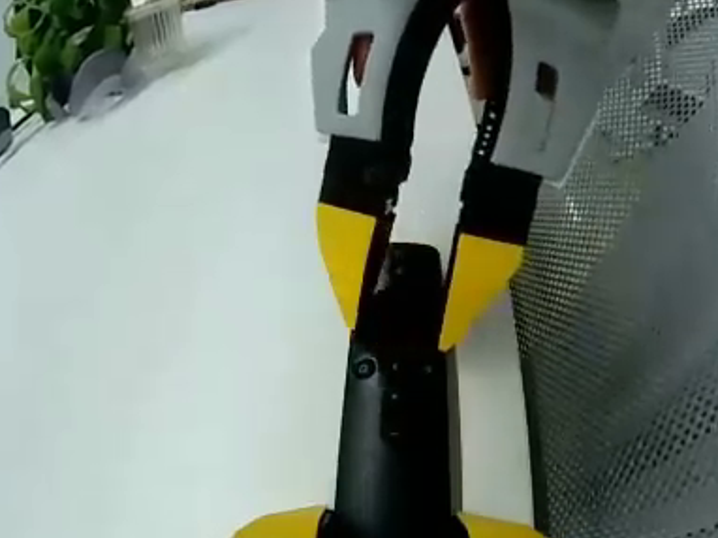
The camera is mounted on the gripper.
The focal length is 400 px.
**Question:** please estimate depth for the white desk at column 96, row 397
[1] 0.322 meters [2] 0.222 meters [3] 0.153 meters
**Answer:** 3

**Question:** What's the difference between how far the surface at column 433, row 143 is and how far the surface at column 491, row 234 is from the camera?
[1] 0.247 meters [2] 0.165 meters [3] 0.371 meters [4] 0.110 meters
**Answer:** 2

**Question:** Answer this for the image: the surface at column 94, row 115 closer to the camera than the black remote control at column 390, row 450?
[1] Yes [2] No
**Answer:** 2

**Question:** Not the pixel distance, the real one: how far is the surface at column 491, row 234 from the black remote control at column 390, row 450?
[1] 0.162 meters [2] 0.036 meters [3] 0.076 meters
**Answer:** 3

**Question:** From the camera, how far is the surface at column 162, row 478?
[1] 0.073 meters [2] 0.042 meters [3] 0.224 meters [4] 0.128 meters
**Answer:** 4

